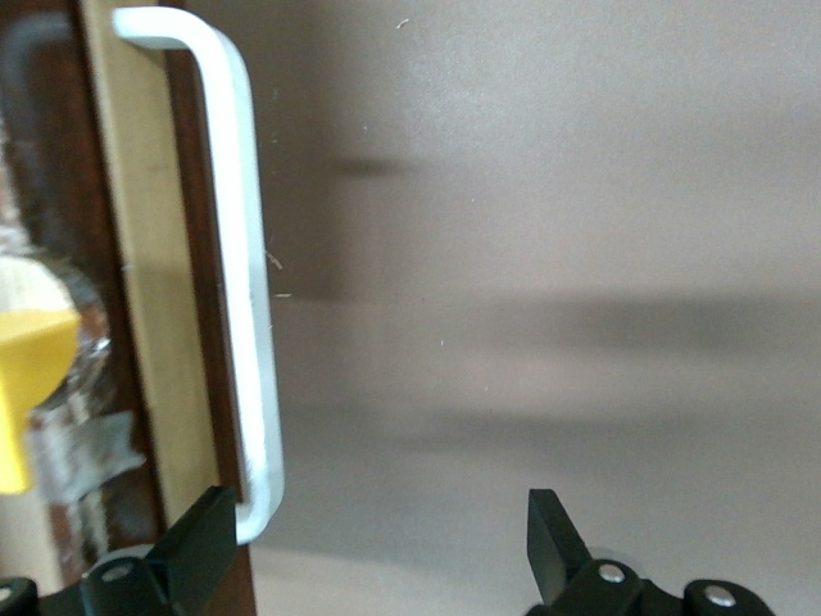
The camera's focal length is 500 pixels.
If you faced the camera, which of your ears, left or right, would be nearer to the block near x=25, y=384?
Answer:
right
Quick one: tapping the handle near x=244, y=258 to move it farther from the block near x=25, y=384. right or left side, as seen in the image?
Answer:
left
